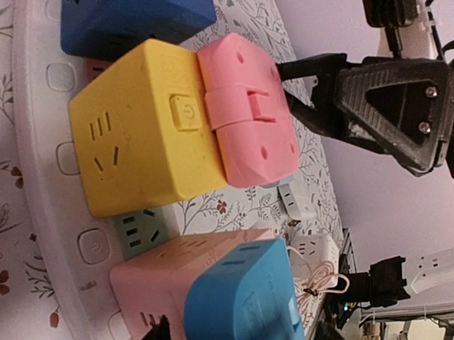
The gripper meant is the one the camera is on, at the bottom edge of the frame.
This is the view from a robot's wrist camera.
Aligning with the pink socket block seen at [250, 119]. Lateral correction? Vertical correction in centimeters?
Answer:
right 0 cm / up 7 cm
